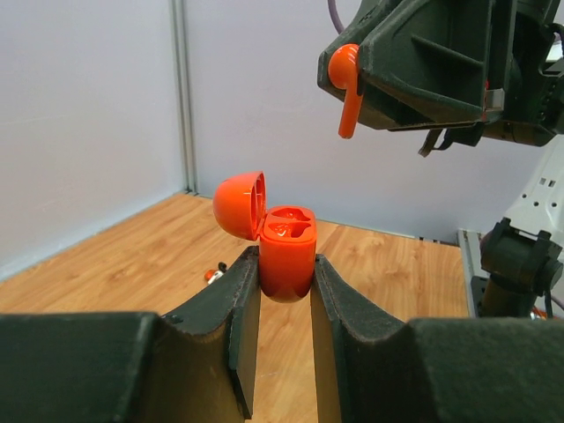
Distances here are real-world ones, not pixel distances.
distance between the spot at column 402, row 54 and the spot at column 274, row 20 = 29.5 in
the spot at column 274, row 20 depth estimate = 30.4 in
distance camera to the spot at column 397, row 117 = 6.7 in
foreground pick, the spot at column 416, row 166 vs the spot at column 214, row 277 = the spot at column 214, row 277
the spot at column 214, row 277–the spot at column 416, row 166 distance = 20.1 in
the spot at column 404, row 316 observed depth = 20.2 in
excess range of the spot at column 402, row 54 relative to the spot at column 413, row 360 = 3.7 in
